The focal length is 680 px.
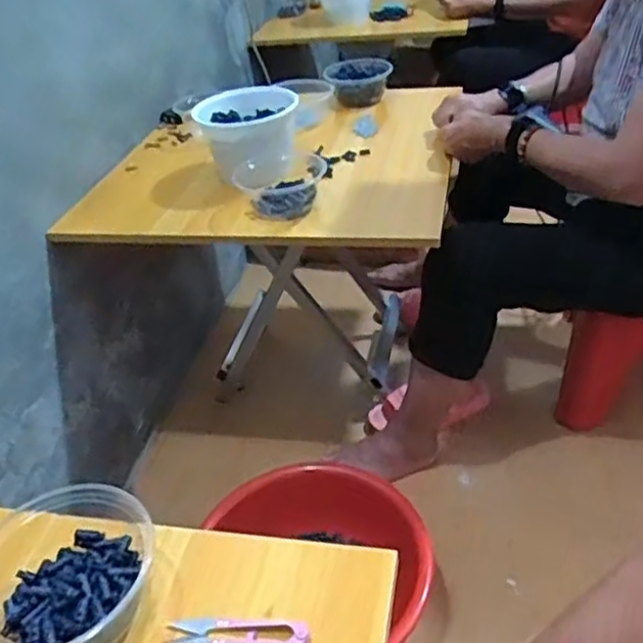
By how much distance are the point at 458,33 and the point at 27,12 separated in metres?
1.061

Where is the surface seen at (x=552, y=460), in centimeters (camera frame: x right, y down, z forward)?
(41.5, 24.9, 123.3)

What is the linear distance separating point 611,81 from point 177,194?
69.5cm

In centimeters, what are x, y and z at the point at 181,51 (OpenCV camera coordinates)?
(-27.9, -53.9, 134.9)

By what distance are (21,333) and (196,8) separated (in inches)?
29.75

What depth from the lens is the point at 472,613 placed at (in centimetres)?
104.0

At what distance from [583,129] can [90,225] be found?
80.3 cm

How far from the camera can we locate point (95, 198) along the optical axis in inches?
44.43

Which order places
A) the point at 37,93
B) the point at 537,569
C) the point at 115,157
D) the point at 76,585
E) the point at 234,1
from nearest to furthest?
1. the point at 76,585
2. the point at 537,569
3. the point at 37,93
4. the point at 115,157
5. the point at 234,1

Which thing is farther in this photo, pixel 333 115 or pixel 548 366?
pixel 548 366

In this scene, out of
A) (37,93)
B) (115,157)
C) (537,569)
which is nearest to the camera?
(537,569)

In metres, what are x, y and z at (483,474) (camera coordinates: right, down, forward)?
(0.286, 0.270, 1.216)

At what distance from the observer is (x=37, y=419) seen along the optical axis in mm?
1043

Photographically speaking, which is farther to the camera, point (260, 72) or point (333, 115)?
point (260, 72)

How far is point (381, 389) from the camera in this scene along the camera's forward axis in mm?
1334

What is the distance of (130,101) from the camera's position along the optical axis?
1328 mm

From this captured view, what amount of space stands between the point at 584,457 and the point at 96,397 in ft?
2.808

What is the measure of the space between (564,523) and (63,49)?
46.77 inches

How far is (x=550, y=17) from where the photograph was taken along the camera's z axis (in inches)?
66.93

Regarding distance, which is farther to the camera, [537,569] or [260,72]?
[260,72]

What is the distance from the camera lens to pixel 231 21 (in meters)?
1.637

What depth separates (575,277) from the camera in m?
1.021

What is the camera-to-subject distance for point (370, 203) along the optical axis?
101.2 centimetres
